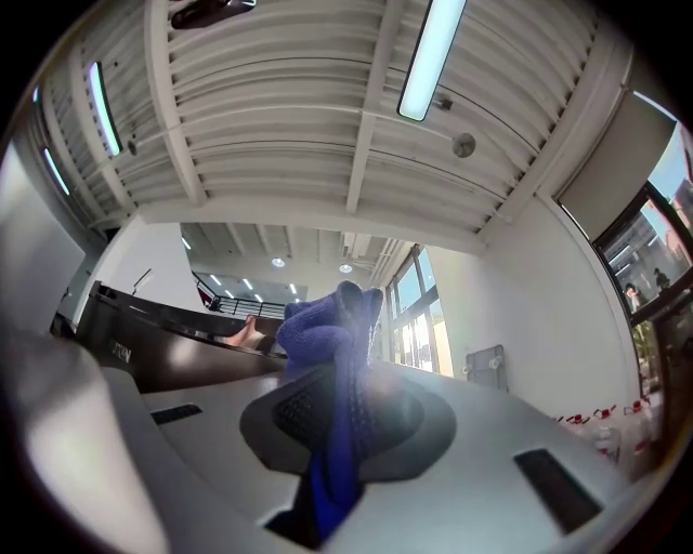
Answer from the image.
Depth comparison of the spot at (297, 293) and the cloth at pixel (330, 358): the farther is the spot at (297, 293).
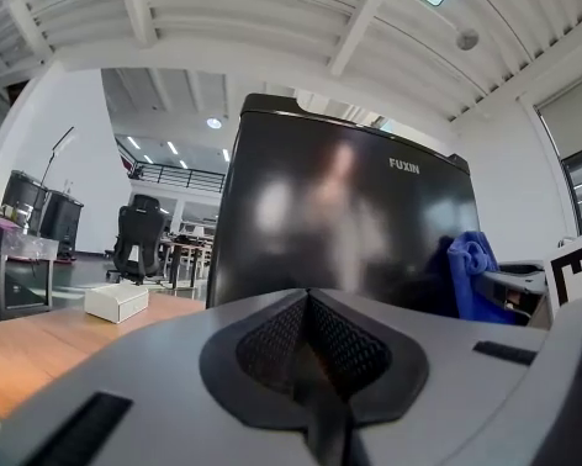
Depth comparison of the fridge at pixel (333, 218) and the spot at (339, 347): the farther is the fridge at pixel (333, 218).
